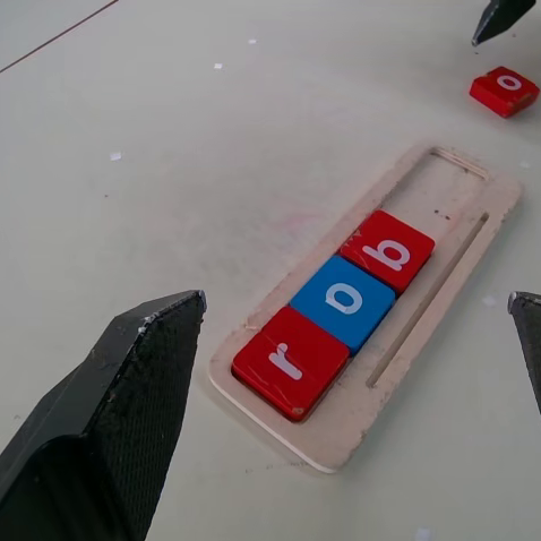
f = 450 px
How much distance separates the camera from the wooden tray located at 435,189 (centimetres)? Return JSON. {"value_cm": 22.1}
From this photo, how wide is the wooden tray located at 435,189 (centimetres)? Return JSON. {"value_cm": 5.9}
